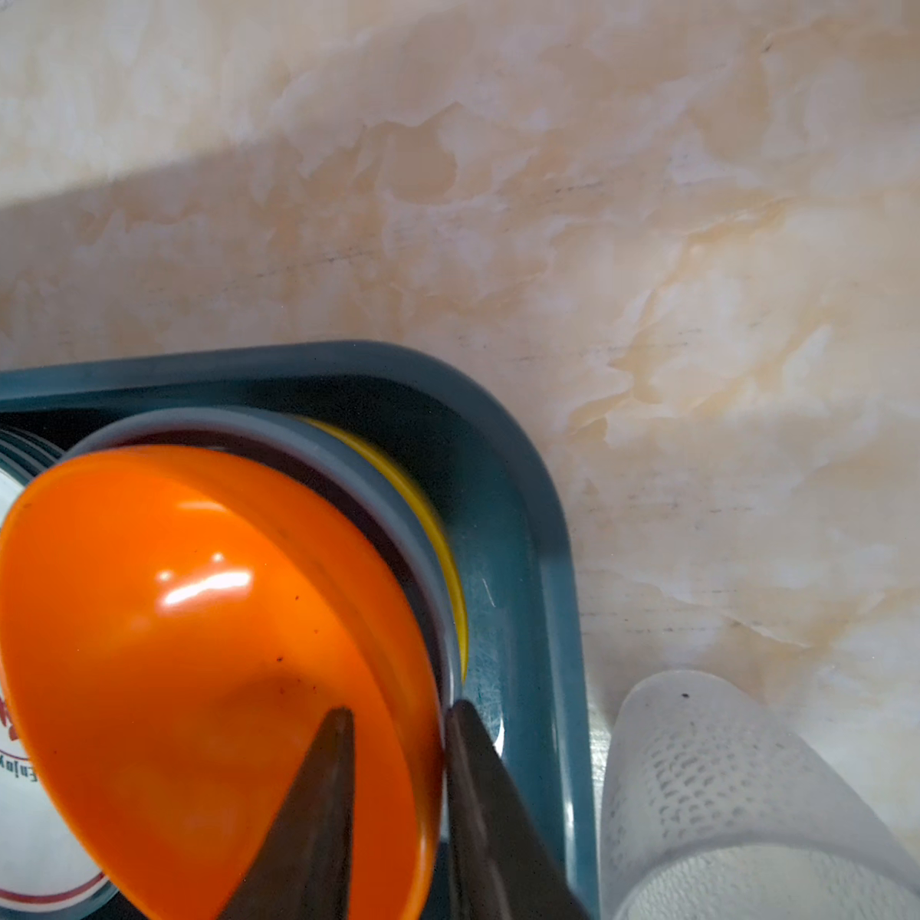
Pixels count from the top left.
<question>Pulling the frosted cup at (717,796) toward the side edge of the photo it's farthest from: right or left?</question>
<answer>left</answer>
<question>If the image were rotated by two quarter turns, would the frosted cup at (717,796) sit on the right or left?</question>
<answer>left</answer>
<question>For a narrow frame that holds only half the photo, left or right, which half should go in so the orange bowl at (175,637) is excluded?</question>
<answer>right</answer>
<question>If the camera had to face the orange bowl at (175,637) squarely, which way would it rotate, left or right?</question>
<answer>left</answer>
